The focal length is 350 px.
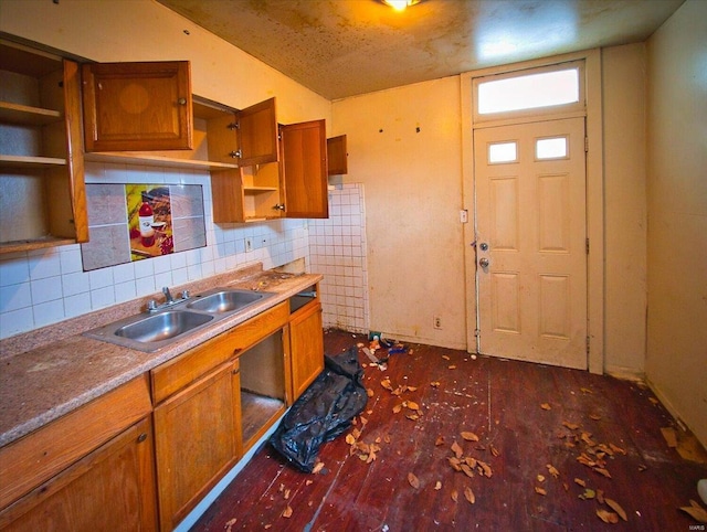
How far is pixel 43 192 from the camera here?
1561 mm

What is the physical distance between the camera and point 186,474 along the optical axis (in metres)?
1.55

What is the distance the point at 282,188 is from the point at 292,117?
2.89 ft

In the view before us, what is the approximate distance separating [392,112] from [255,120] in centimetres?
168

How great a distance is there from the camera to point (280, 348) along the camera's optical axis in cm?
229

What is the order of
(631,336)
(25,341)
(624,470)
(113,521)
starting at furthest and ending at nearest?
(631,336) → (624,470) → (25,341) → (113,521)

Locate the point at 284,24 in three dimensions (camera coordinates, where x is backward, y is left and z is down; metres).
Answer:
(-2.19, 0.43, -1.51)

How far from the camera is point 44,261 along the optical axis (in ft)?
5.13

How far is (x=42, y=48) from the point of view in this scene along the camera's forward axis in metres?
1.50

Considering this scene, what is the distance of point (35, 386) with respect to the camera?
1.18m

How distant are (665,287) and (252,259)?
3.02 meters

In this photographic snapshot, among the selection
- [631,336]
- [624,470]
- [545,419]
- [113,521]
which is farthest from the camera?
[631,336]

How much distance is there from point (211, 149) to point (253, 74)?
716 mm

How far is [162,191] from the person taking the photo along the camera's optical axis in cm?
212

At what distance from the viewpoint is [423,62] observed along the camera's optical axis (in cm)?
284

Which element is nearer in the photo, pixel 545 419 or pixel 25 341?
pixel 25 341

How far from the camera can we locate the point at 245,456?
78.8 inches

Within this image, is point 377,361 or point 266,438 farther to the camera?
point 377,361

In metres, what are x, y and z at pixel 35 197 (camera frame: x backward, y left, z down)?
(-1.54, 1.39, -0.30)

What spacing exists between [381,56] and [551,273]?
7.39 feet

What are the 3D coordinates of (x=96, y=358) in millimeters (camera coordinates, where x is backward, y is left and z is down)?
(-1387, 1015, 364)

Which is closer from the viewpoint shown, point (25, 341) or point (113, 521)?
point (113, 521)

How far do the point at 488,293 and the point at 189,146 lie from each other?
2.70m
